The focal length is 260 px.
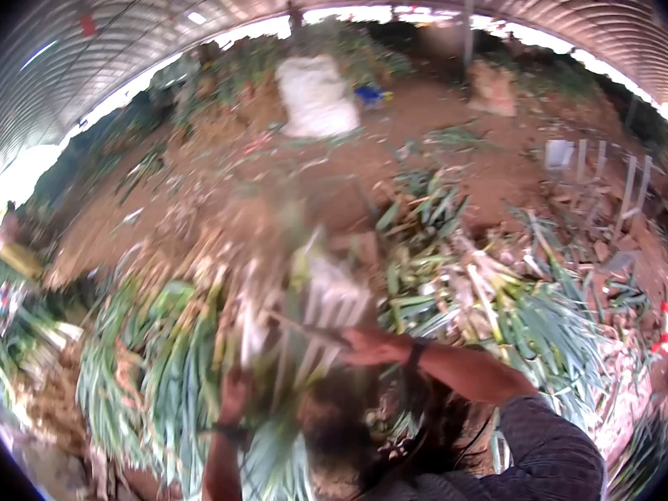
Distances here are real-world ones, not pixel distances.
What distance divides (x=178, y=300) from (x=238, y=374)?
348mm

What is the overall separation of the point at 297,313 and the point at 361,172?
1.02 metres

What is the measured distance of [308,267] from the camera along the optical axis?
2.490 ft

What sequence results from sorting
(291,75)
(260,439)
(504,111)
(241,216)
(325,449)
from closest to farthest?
1. (325,449)
2. (260,439)
3. (241,216)
4. (291,75)
5. (504,111)

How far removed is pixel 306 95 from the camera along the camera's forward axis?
1442mm

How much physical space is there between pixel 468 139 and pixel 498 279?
132.1 centimetres

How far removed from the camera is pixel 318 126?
1.73 m

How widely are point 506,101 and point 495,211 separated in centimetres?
158.6

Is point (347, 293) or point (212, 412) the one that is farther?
point (347, 293)

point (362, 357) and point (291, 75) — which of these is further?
point (291, 75)

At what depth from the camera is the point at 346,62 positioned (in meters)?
1.87

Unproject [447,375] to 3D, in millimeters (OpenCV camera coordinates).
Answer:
(190, 215, 368)

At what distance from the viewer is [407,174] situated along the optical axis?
1.40 meters

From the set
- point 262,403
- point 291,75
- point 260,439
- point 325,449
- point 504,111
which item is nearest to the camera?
point 325,449

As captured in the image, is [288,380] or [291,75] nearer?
[288,380]

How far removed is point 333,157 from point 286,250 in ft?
3.32

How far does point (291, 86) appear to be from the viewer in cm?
143.1

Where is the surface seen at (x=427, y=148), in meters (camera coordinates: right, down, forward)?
(0.638, -0.691, 1.565)

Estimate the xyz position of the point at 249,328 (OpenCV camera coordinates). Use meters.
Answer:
(-0.199, 0.183, 0.561)

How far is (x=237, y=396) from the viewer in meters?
0.43

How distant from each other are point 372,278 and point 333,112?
152.3 centimetres

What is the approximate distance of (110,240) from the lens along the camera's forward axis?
1.57m

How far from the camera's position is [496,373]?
30.4cm
